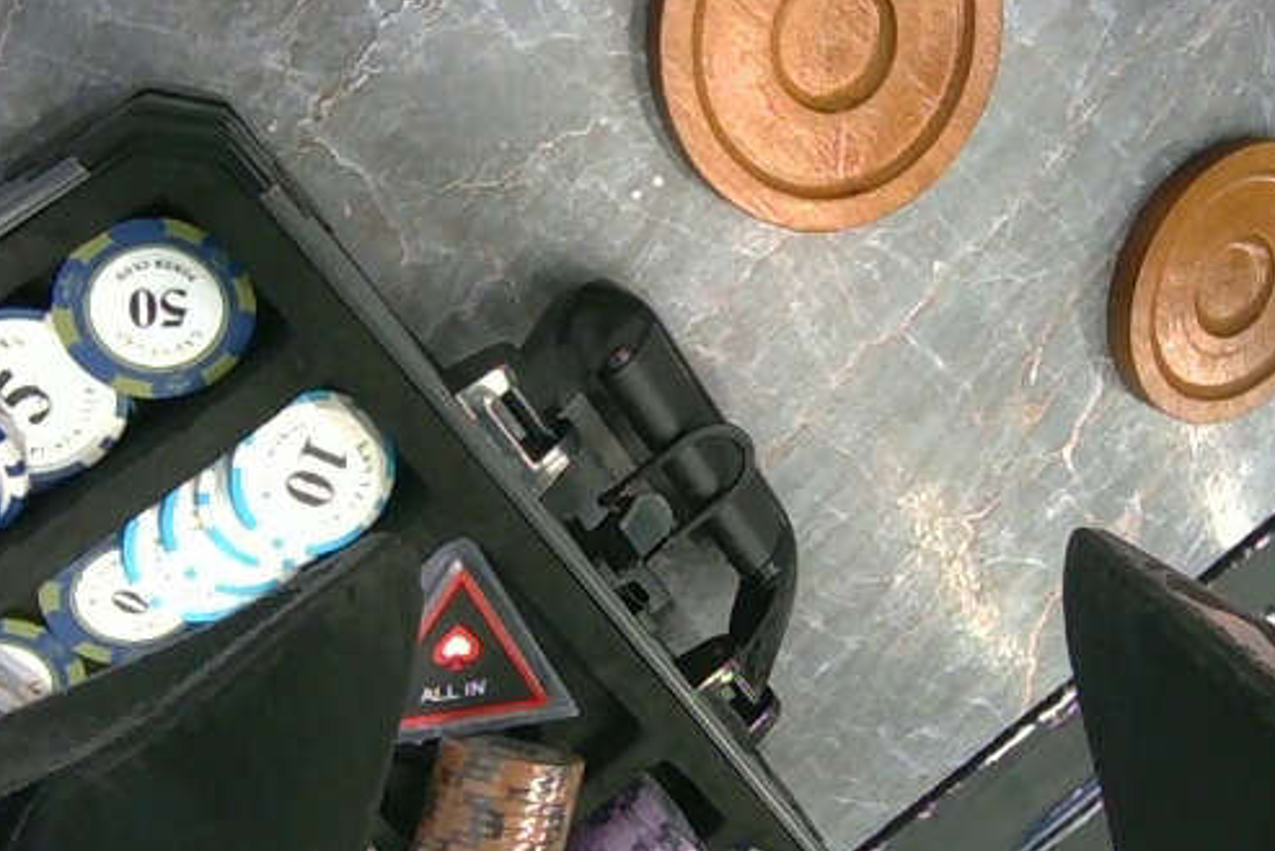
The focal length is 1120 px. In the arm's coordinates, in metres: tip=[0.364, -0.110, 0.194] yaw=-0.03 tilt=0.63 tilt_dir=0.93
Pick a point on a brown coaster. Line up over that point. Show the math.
Brown coaster: at (826, 19)
Spot straight below the gripper: (480, 248)
Error right in the picture ~ 0.102 m
Error up in the picture ~ 0.057 m
Picture right, in the arm's axes = (cos(yaw), sin(yaw)) = (cos(-0.03), sin(-0.03)) = (1.000, -0.030)
Picture up, in the arm's axes = (-sin(yaw), cos(yaw)) = (0.030, 1.000)
Move = error right * picture right + error up * picture up = 0.102 * (1.000, -0.030) + 0.057 * (0.030, 1.000) = (0.104, 0.054) m
Target = tip + move = (0.364, -0.110) + (0.104, 0.054) = (0.468, -0.056) m
Length of the move = sqrt(0.104**2 + 0.054**2) = 0.117 m
Lined up before the move (within 0.02 m)? 0.117 >= 0.02, so no
